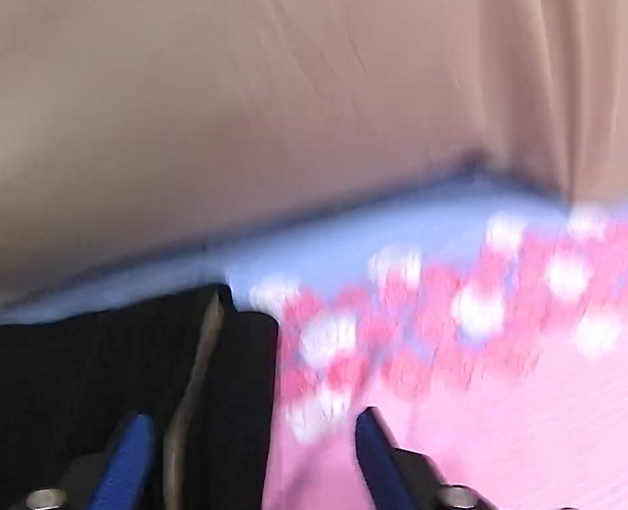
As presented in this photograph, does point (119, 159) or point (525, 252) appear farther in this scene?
point (525, 252)

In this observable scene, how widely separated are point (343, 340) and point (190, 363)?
0.321 ft

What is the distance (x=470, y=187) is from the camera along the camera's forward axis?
0.33m

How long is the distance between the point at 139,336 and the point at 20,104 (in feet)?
0.49

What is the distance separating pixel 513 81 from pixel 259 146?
192 mm

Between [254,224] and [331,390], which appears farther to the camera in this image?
[254,224]

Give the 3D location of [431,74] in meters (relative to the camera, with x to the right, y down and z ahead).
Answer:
(0.079, -0.119, 0.241)

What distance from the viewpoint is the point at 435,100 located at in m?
0.26

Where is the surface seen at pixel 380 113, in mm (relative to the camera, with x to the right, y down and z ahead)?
(45, -92, 253)

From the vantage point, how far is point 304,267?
29.3 cm

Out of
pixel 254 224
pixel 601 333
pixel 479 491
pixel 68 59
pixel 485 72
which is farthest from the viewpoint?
pixel 254 224

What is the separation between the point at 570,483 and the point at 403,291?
0.504 ft

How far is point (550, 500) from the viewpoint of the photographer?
0.427 feet

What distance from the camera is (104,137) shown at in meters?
0.21

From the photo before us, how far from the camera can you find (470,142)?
29.9cm

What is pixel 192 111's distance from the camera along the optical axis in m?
0.21

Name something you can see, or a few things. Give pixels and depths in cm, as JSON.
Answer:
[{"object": "grey inner strip", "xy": [194, 394], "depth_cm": 15.4}, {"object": "pants", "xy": [39, 401], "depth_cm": 16.3}]

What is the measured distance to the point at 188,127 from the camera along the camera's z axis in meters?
0.22
